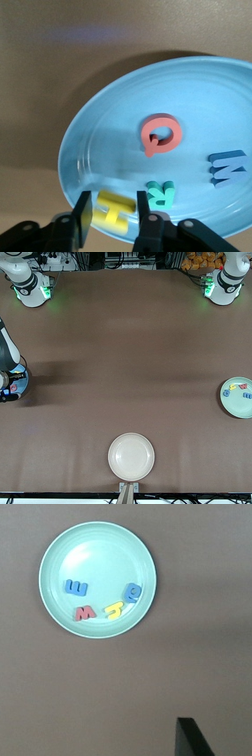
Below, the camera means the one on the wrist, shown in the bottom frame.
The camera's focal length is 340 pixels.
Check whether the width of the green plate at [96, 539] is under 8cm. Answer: Nope
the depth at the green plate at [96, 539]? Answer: Looks like 589mm.
